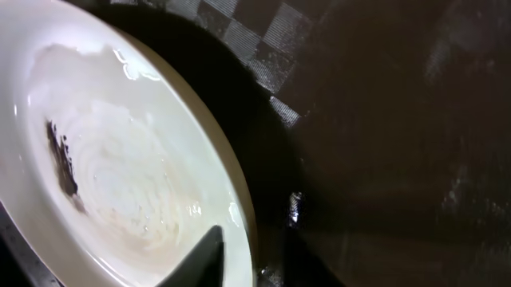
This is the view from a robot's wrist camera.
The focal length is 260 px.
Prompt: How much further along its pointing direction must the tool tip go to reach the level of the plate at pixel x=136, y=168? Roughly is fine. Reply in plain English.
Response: The forward offset of the plate at pixel x=136, y=168 from the gripper's fingertips along the approach axis is 3 centimetres.

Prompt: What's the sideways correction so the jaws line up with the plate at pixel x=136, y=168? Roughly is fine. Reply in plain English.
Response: The left/right gap between the gripper fingers and the plate at pixel x=136, y=168 measures 5 centimetres to the left.

